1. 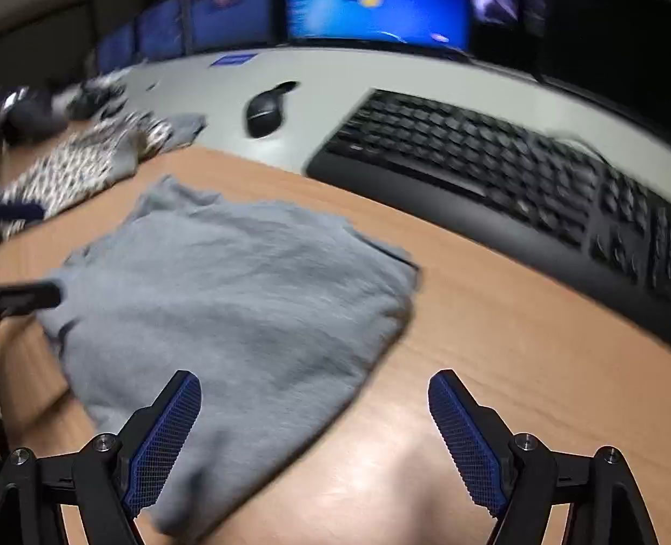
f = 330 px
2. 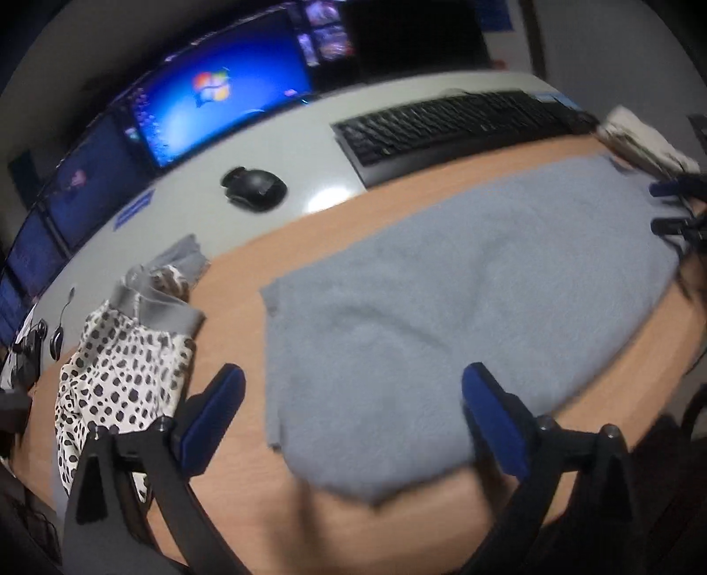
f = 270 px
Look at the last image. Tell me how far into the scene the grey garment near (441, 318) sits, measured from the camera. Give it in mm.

approx. 183 millimeters

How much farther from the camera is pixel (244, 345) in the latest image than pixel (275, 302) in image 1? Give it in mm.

44 millimeters

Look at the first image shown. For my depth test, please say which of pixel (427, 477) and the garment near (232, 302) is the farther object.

the garment near (232, 302)

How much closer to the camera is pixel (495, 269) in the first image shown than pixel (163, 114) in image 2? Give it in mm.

235 millimeters

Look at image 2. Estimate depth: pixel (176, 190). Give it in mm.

approx. 464 millimeters

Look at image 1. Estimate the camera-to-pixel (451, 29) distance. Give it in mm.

approx. 499 millimeters

